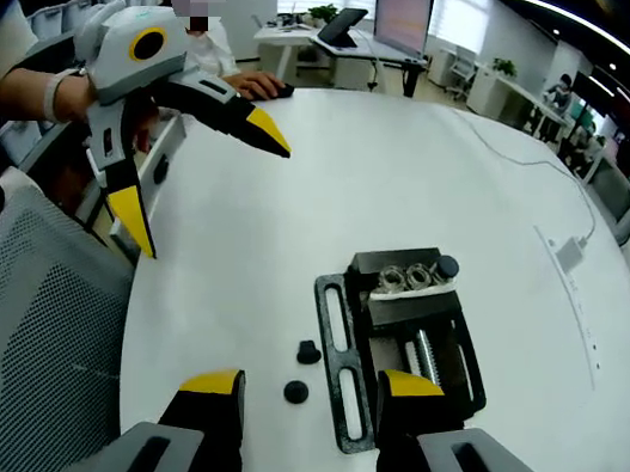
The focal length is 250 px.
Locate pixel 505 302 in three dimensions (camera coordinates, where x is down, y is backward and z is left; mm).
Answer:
(71, -223, -218)

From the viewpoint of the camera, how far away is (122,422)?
12.0cm

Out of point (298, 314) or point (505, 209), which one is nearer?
point (298, 314)

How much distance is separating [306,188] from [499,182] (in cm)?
36.4

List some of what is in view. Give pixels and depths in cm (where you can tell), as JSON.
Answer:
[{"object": "mesh chair", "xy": [20, 344]}, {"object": "vise", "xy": [342, 356], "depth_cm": 17.8}, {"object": "stoppers", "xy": [297, 392], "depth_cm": 15.6}]

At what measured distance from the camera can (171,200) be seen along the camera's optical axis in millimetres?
276

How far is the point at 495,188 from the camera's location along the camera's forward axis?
36.1 cm

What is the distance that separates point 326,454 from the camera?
133 millimetres

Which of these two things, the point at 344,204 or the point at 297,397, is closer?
the point at 297,397

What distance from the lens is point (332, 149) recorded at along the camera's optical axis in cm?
36.1

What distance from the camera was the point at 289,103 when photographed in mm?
470

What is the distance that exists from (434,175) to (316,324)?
28.9 centimetres

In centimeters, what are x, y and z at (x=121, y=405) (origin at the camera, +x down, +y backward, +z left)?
(14.0, -12.9, 16.3)

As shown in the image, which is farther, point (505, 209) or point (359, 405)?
point (505, 209)

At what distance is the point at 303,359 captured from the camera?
0.567ft

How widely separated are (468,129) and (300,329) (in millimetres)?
610

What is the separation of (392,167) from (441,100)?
362.9cm

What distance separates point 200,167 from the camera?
0.32m
